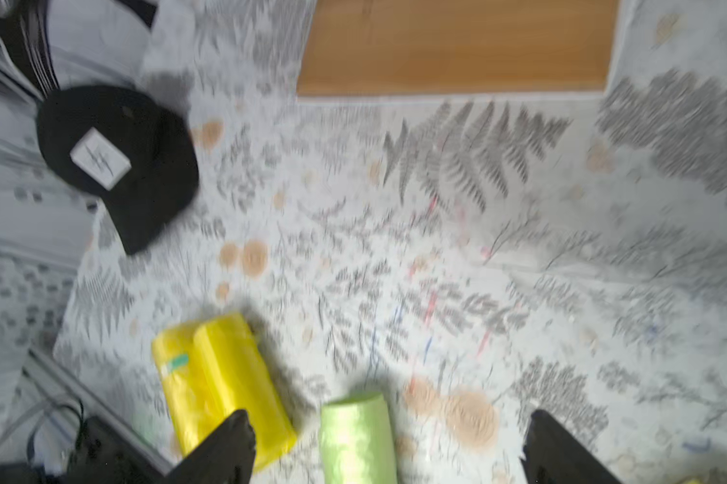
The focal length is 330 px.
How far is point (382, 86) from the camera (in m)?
0.309
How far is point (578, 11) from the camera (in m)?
0.243
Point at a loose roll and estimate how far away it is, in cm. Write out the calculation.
Location: (361, 464)
Endpoints: (323, 468), (396, 460)
Apparent span = √((396 − 323)² + (468 − 460)²) = 73 px
Physical span ≈ 5.4 cm
Distance = focal length × physical span / apparent span = 330 × 5.4 / 73 = 24.4 cm
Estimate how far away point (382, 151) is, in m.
0.311
